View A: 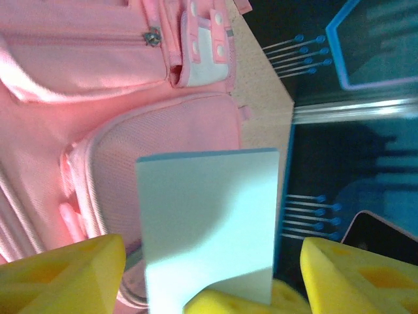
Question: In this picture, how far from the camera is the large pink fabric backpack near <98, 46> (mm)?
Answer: 151 mm.

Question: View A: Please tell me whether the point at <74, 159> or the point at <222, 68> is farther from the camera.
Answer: The point at <222, 68>.

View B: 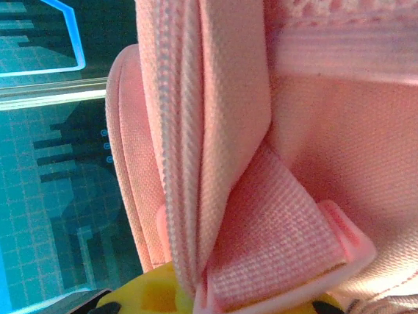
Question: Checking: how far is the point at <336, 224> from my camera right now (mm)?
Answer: 66 mm.

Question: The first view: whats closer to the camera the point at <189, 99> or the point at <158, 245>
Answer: The point at <158, 245>.

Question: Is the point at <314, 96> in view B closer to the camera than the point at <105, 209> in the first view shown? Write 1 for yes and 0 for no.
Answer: 1

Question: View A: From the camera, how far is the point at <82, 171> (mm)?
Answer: 141 mm.

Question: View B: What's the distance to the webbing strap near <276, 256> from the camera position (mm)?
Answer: 63 mm.

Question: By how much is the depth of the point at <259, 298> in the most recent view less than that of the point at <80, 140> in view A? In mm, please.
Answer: 93 mm.

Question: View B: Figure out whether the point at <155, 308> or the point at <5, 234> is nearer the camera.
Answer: The point at <155, 308>.

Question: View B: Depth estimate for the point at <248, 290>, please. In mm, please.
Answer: 61 mm.

